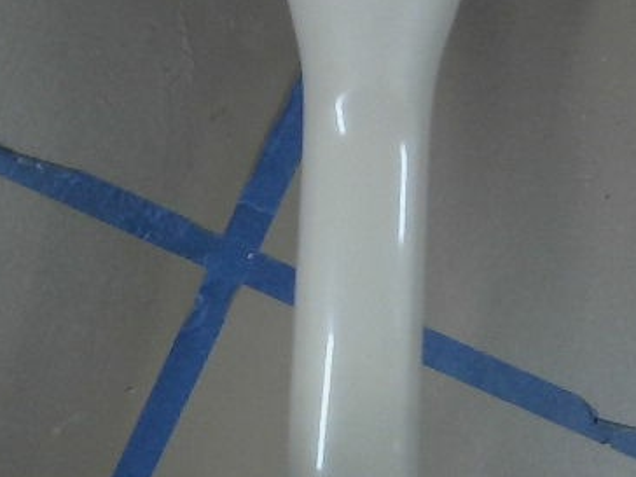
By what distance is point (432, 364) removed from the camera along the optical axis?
0.707 ft

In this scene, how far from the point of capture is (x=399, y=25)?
142mm

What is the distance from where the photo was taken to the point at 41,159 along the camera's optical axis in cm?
20.3

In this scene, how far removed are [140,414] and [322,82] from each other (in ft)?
0.387

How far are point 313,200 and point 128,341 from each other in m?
0.090

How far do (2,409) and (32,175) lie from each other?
0.216ft

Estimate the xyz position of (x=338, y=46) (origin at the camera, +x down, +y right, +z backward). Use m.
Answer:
(-0.034, 0.004, -0.143)

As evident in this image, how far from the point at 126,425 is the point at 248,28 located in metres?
0.111

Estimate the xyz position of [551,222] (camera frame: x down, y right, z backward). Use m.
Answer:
(-0.004, 0.060, -0.206)

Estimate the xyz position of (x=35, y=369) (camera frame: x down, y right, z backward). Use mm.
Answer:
(35, -76, -217)

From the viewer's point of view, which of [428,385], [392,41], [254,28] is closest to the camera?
[392,41]

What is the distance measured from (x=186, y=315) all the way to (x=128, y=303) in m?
0.015

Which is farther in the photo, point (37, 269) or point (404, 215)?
point (37, 269)

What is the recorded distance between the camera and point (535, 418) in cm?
21.9

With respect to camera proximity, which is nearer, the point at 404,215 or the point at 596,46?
the point at 404,215

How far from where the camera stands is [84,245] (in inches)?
8.20

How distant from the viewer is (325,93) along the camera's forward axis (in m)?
0.144

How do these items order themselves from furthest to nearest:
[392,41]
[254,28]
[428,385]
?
1. [428,385]
2. [254,28]
3. [392,41]

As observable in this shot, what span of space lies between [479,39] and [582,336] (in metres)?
0.083

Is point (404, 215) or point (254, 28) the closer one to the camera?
point (404, 215)

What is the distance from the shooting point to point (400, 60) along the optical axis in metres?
0.142

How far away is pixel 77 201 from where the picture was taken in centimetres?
20.5

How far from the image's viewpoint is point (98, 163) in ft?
0.667
